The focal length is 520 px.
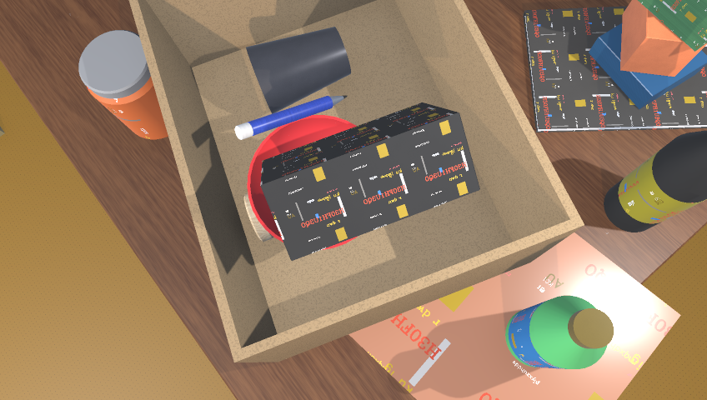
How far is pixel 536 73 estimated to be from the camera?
63.8 centimetres

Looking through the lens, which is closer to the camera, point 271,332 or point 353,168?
point 353,168

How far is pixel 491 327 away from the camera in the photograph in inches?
22.18

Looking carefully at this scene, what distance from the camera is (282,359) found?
0.556m

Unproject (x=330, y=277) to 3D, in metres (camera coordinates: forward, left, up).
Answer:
(0.588, 0.026, -0.088)

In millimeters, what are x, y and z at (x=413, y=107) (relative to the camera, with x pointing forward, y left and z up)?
(485, -56, 87)

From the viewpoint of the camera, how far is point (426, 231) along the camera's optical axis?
597 millimetres

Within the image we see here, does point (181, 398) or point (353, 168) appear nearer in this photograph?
point (353, 168)

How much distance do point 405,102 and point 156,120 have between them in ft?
0.986

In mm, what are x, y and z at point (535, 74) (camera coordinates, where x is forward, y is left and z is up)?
(638, -224, 154)

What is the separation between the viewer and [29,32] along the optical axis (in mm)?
720

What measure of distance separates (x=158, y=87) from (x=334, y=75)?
0.208m

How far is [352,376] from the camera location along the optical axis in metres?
0.559

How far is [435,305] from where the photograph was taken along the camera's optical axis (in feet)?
1.884

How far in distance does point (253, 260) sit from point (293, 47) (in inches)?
9.77

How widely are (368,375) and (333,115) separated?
310 millimetres

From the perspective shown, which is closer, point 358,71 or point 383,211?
point 383,211

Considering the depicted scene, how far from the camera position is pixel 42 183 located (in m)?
1.439

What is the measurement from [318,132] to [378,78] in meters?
0.156

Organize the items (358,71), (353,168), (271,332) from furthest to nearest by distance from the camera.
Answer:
(358,71), (271,332), (353,168)

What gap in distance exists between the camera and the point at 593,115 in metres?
0.617

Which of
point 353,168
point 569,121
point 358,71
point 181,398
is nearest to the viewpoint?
point 353,168

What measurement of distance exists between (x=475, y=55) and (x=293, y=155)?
0.196 meters
